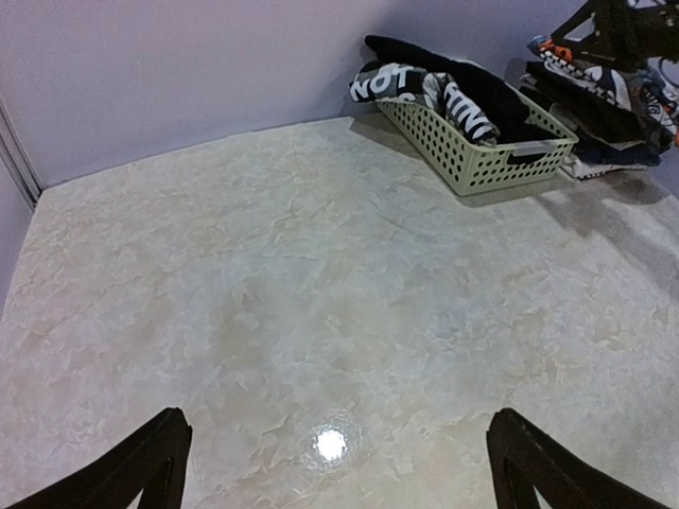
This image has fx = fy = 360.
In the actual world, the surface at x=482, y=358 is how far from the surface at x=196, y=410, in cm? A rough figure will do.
25cm
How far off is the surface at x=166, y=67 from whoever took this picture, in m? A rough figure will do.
0.44m
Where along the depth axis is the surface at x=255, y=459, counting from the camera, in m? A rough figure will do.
0.24m
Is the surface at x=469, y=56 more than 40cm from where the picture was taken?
Yep
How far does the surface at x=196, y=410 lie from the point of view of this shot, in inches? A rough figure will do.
10in
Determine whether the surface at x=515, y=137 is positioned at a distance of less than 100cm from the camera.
Yep
